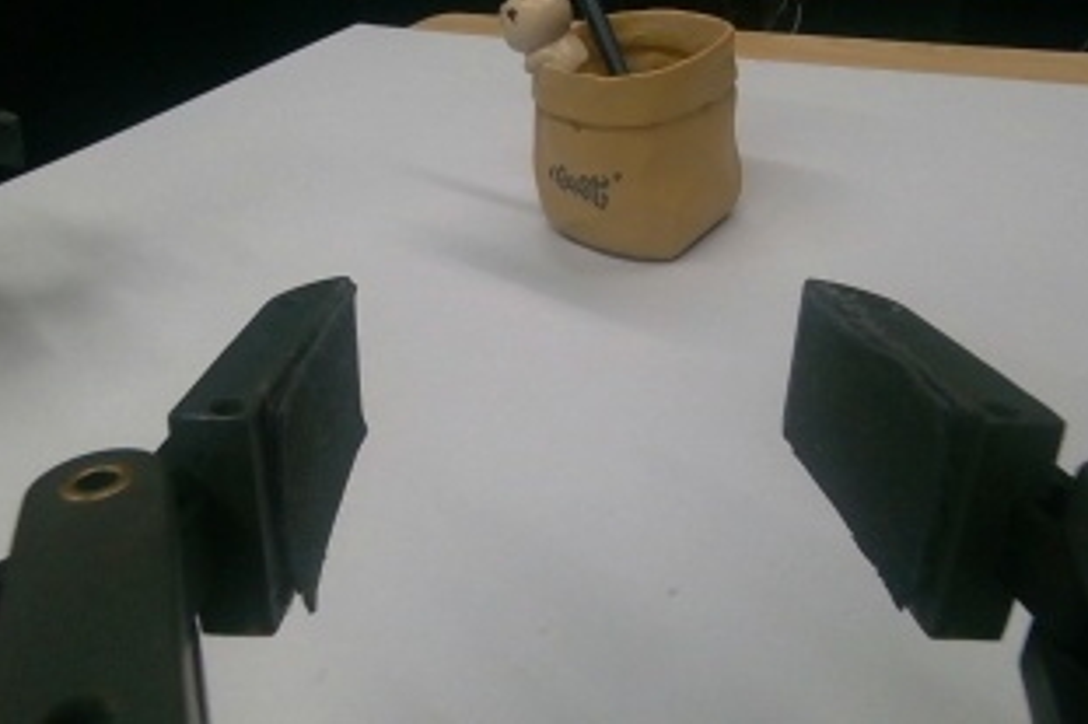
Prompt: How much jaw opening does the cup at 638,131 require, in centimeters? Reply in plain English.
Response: The breadth of the cup at 638,131 is about 7.5cm.

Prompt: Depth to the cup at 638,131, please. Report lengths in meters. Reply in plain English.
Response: The cup at 638,131 sits 0.268m from the camera.

